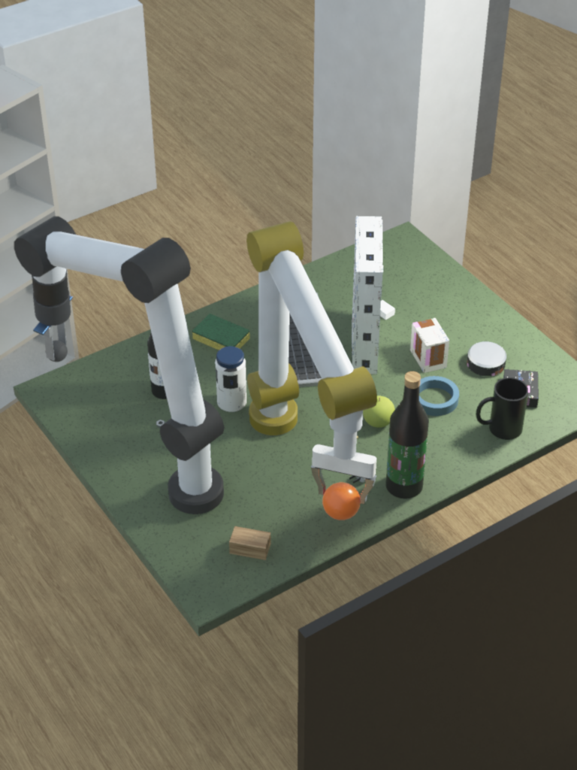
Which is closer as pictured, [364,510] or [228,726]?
[364,510]

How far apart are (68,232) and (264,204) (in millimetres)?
2251

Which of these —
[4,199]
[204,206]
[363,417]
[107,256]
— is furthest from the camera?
[204,206]

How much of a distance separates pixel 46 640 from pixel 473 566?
1.593m

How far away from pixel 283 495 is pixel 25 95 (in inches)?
55.48

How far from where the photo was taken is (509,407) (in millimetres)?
2998

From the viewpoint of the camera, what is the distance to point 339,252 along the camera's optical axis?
3.526m

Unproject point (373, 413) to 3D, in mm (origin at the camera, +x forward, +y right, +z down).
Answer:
(3048, 179, 61)

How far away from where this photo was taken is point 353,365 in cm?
319.3

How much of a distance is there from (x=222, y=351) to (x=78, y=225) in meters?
1.988

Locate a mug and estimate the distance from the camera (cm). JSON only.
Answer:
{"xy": [506, 408], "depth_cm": 300.1}

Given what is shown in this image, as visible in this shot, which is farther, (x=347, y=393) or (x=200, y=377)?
(x=200, y=377)

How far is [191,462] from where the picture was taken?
9.308 ft

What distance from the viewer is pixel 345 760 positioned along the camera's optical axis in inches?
99.87

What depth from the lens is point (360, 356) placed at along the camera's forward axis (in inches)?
125.01

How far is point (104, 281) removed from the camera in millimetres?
4686

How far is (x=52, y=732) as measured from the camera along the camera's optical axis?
3456 millimetres

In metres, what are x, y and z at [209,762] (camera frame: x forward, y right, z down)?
(3.395, -0.185, 0.880)
